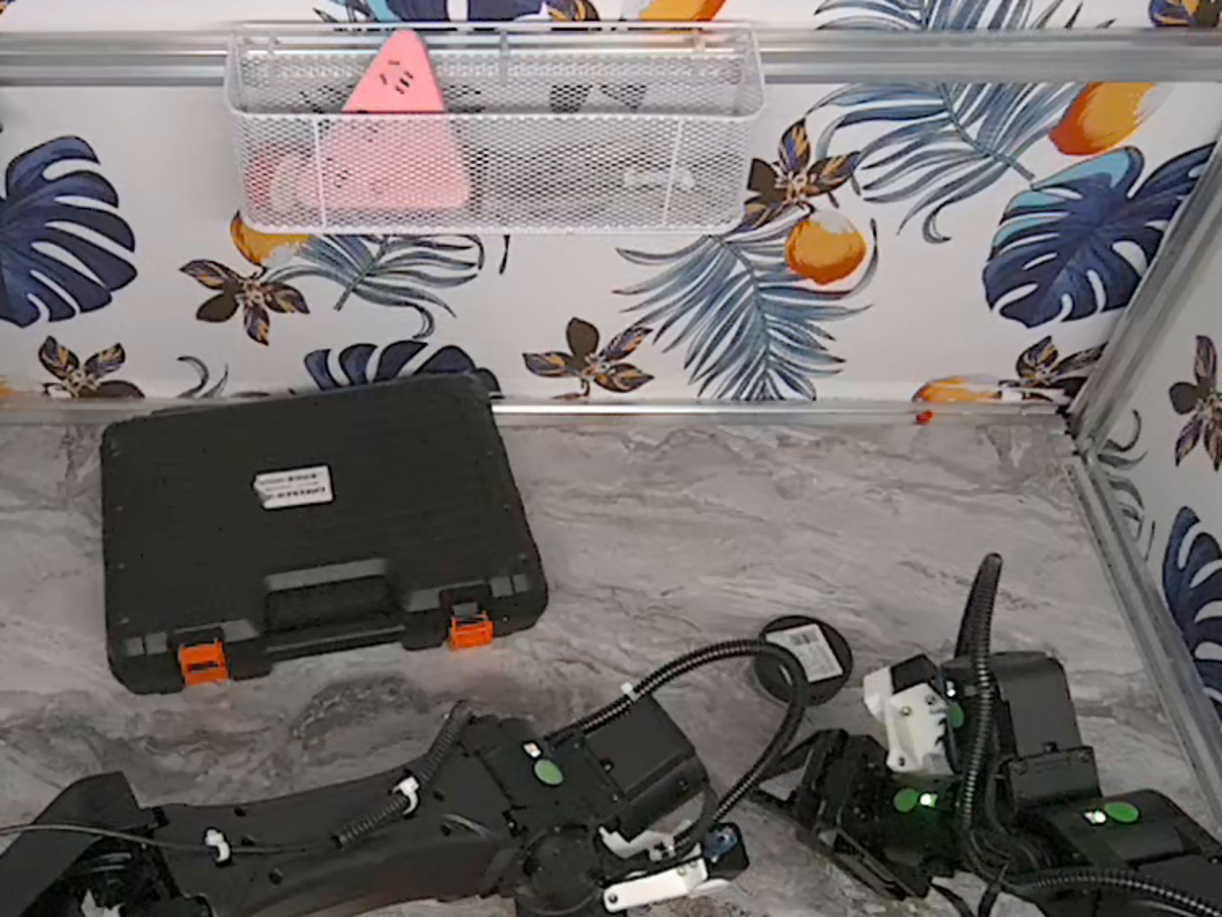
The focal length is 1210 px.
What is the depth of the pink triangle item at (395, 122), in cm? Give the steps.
Physical span ≈ 13.1 cm
Opposite edges: (395, 33), (395, 211)
Apparent span = 211 - 33 = 178 px
Distance = focal length × physical span / apparent span = 1210 × 13.1 / 178 = 89.1 cm
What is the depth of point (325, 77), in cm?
94.1
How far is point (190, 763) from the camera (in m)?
0.992
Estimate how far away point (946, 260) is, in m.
1.134
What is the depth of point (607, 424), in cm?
126.8
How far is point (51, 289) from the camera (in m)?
1.176
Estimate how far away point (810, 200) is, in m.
1.084
